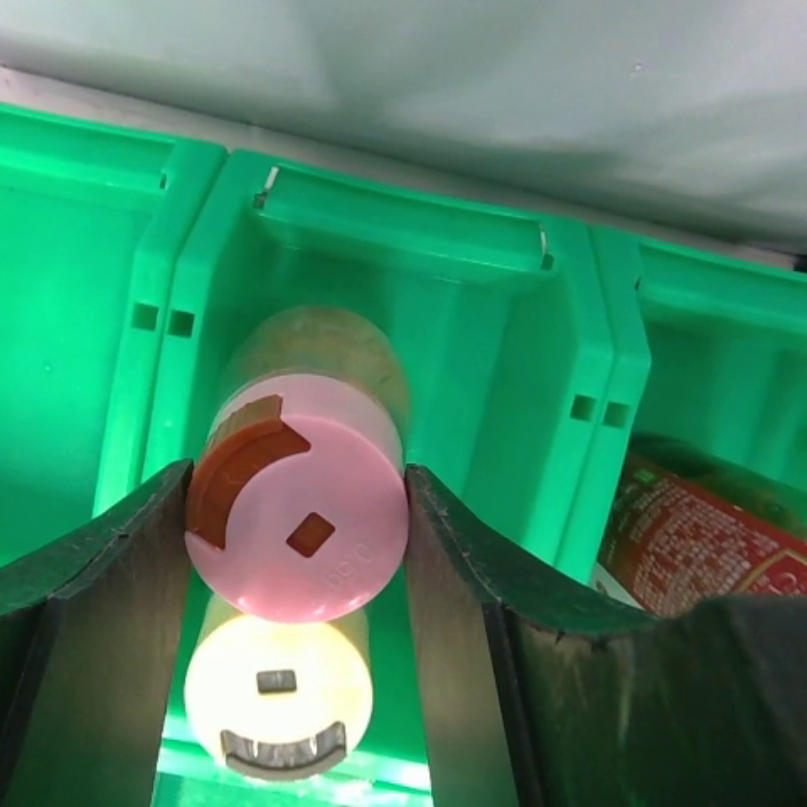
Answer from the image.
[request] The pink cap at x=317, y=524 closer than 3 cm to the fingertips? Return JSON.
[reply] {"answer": true}
